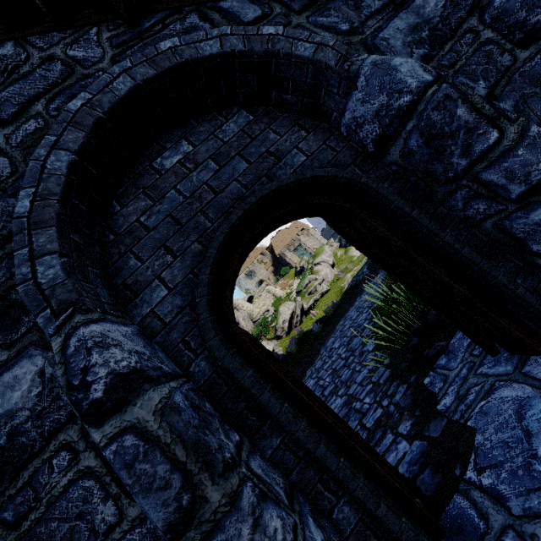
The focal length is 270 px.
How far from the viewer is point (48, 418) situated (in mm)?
1653

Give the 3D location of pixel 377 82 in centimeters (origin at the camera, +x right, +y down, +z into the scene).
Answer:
(90, -158, 228)

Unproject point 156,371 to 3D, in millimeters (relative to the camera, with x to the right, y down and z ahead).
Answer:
(-752, 668, 1789)

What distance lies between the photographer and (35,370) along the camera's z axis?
1725 mm

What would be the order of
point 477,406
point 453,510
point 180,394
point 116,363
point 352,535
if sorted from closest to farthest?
point 116,363, point 180,394, point 352,535, point 453,510, point 477,406

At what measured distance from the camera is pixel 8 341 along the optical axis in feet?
5.80

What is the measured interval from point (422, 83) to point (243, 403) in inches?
115

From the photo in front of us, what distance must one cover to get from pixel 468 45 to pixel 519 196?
168cm

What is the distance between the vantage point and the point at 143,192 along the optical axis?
104 inches

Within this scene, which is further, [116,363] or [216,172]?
[216,172]

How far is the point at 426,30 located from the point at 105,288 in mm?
3880

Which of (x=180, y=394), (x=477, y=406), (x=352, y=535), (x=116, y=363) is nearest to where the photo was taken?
(x=116, y=363)

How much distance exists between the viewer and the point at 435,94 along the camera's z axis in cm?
213

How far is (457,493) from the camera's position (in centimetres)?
217

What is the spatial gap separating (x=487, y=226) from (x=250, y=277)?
154 ft

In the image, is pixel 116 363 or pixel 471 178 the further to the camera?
pixel 471 178

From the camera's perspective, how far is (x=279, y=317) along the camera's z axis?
18.5 meters

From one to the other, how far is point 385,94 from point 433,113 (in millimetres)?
427

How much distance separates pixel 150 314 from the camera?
2326mm

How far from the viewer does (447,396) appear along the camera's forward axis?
307 centimetres

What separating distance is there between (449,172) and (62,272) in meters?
3.16

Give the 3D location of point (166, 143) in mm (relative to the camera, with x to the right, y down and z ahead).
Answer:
(-1084, -1321, 2809)
